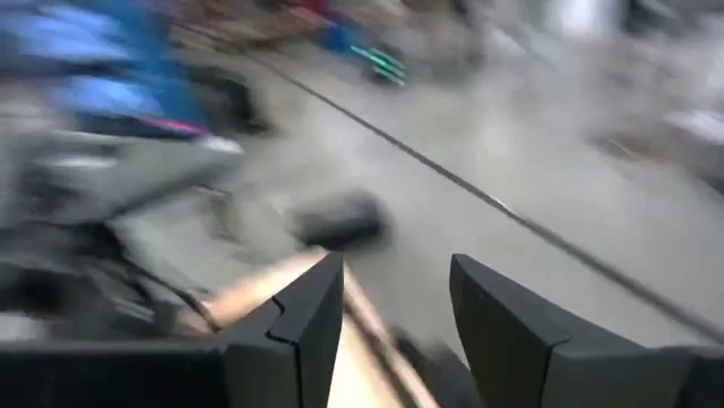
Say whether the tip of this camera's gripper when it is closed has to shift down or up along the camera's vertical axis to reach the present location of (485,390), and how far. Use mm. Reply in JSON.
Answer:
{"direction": "down", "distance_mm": 23}

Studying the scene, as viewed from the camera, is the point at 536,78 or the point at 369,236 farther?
the point at 536,78

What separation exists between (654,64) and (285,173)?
13.593ft

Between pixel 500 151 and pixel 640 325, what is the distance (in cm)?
186.6

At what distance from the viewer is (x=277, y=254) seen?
91.30 inches

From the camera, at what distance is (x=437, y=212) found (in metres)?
2.512

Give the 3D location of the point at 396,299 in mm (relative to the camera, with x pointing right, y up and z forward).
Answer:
(175, -486, 1883)

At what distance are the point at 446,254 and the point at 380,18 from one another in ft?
13.837

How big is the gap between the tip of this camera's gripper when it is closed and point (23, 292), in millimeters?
374

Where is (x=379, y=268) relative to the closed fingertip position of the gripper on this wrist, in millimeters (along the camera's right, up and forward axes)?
(87, -341, 1988)

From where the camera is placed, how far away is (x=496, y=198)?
2561 mm

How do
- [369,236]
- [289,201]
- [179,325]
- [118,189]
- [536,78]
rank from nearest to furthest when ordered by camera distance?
[179,325]
[118,189]
[369,236]
[289,201]
[536,78]

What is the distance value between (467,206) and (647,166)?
142.5cm

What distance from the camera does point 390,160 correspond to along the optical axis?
3.276 meters

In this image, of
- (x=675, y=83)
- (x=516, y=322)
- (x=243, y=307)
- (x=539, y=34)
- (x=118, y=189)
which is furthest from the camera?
(x=539, y=34)

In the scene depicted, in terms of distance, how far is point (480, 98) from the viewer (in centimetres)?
436.3

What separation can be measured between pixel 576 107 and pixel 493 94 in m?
0.937

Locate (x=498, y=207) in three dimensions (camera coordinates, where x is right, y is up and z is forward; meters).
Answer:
(0.917, -0.020, 2.466)

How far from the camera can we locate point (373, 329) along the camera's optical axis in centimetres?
69.0

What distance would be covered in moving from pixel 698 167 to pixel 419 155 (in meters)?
2.015

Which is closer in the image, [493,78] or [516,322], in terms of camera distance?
[516,322]

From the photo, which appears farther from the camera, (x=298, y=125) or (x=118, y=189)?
(x=298, y=125)

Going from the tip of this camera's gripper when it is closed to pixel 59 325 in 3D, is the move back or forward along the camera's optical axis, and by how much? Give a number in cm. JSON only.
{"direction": "forward", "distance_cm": 22.4}

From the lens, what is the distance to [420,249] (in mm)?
2195

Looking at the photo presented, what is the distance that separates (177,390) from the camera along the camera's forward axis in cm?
3.6

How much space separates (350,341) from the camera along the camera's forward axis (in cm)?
69.2

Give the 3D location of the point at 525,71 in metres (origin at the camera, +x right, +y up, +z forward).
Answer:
(2.239, 1.825, 4.998)
